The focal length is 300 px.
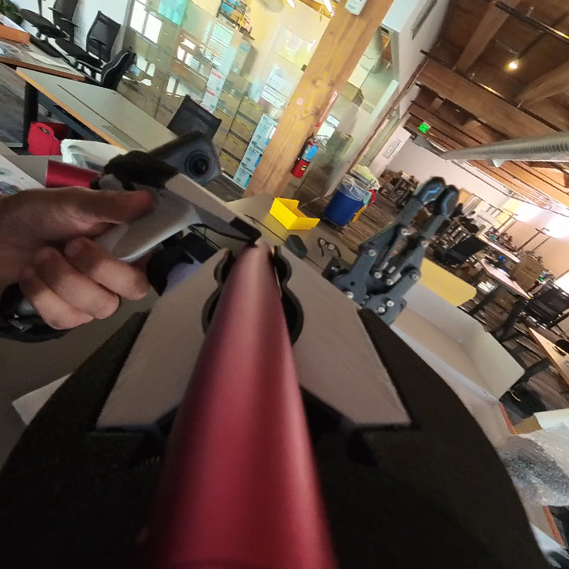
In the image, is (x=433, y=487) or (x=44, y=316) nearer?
(x=433, y=487)

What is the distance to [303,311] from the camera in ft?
0.311

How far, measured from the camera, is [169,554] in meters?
0.041

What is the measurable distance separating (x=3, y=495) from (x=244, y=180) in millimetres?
4797

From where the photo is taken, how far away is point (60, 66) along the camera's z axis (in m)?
2.248

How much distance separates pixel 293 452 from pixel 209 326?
0.044 metres

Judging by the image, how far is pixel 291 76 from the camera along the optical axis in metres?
3.824

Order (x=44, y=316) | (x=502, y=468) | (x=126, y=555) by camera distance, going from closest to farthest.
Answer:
(x=126, y=555)
(x=502, y=468)
(x=44, y=316)

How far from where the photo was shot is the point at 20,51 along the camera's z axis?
2.027 metres

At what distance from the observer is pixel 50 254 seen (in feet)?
0.577

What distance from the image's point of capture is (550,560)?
2.010 m

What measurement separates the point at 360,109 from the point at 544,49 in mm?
2553

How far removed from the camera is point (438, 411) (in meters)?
0.069

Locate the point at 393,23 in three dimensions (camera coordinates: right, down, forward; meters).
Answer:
(1.135, -2.775, 3.268)

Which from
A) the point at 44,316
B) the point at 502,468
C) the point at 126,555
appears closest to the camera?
the point at 126,555

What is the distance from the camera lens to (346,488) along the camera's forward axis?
0.051m

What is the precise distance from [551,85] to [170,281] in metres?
6.433

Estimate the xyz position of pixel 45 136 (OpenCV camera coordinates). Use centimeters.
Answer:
(-198.2, -121.6, 225.7)

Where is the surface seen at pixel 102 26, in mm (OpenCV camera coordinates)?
(-2664, -3753, 4047)

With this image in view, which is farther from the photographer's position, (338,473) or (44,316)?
(44,316)

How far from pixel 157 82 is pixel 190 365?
5612 millimetres

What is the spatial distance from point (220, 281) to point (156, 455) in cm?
6.0
